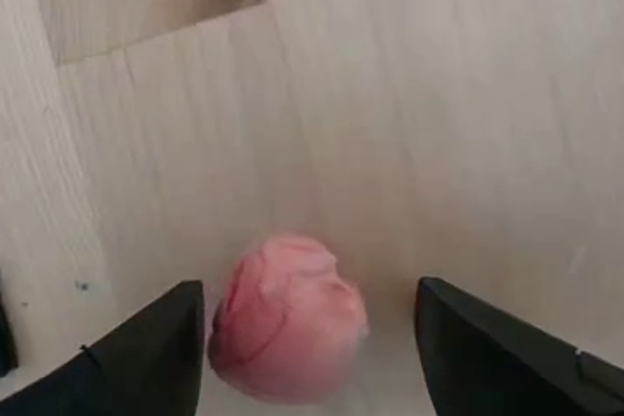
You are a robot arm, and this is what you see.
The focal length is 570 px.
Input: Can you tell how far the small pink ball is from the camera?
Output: 3.8 in.
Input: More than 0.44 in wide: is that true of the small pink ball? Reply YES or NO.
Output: YES.
